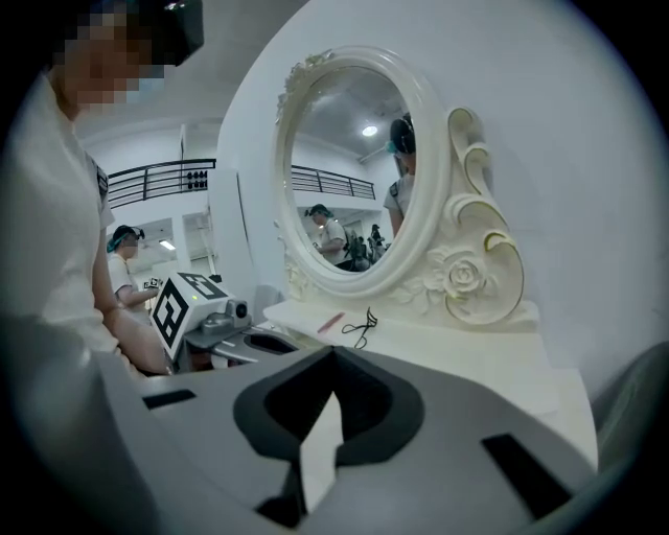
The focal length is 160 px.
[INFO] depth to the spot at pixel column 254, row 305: 111.3 cm.
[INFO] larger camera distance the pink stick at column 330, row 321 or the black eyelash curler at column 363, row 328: The pink stick.
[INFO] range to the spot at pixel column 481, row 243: 16.6 cm.
